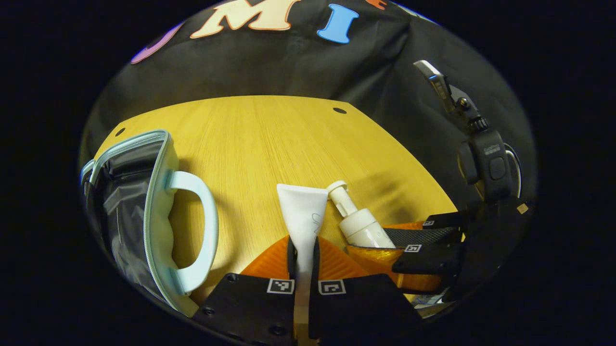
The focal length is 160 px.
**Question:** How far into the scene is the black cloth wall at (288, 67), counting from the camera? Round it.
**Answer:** Approx. 44 cm

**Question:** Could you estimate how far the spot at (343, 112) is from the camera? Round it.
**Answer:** Approx. 53 cm

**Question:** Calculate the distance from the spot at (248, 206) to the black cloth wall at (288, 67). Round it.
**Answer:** Approx. 57 cm

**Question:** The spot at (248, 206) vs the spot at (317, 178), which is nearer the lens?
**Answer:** The spot at (248, 206)

